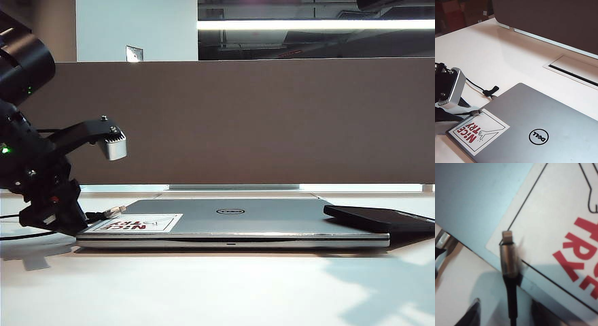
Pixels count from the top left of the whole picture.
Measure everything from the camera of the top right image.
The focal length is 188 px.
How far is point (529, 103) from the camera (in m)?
0.461
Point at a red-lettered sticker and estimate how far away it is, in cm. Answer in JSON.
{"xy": [478, 131], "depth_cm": 39.5}
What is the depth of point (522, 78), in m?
0.576
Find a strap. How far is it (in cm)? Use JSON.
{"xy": [487, 92], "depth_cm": 51.0}
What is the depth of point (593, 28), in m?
0.591
